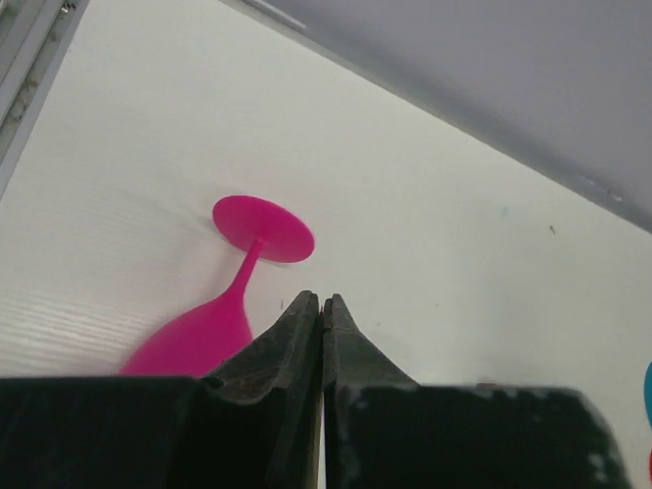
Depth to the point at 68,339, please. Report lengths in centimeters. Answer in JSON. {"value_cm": 27.6}
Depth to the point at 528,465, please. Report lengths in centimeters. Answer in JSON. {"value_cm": 2.9}
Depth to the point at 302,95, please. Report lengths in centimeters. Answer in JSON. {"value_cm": 40.8}
